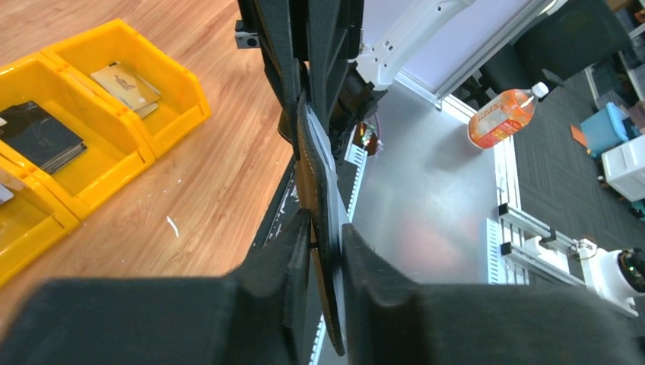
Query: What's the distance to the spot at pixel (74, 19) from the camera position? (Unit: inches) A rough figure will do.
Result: 21 inches
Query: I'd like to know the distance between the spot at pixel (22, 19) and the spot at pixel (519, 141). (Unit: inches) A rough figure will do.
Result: 124 inches
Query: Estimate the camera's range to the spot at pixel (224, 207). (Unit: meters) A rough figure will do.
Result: 0.50 meters
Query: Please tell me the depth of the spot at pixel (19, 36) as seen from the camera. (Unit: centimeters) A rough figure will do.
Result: 48 centimeters
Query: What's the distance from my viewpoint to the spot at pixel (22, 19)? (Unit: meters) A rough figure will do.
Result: 0.49 meters
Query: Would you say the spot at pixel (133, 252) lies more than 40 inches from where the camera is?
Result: no
